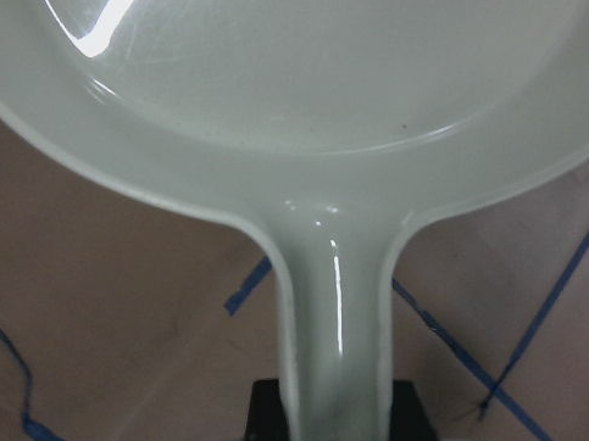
Q: Between the spot at pixel <249, 356> and the spot at pixel <155, 4>, which is at greater depth?
A: the spot at pixel <249, 356>
Q: Between the spot at pixel <65, 391> and the spot at pixel <249, 81>, which is at greater depth?
A: the spot at pixel <65, 391>
Q: Between the spot at pixel <207, 110> and the spot at pixel <223, 398>, which is at greater depth?
A: the spot at pixel <223, 398>
Q: From this vantage point, how far off is the spot at pixel <499, 26>? Roughly is fine.
A: approx. 20 centimetres
Q: How much is the distance from the spot at pixel <65, 391> to the spot at pixel <223, 398>? Roughly is fine.
A: approx. 11 centimetres
Q: Judging from the image, how far is the spot at pixel <499, 26> from the spot at pixel <249, 356>? Roughly is fine.
A: approx. 29 centimetres
